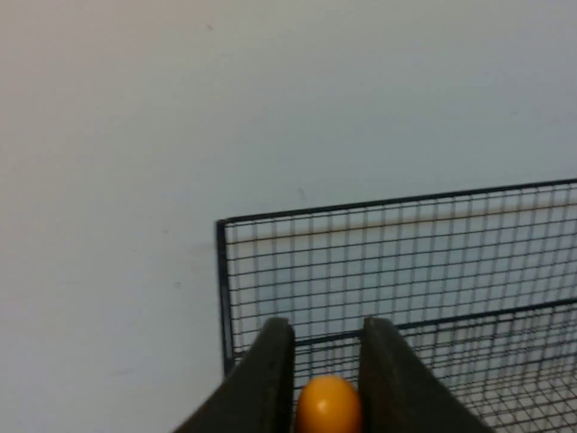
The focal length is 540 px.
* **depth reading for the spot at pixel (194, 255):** 16.8 inches
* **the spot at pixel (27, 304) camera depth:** 16.5 inches
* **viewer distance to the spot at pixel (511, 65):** 15.3 inches
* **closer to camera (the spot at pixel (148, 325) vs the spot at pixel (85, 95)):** the spot at pixel (85, 95)
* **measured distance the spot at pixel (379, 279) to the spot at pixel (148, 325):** 7.7 inches
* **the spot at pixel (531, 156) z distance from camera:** 16.9 inches
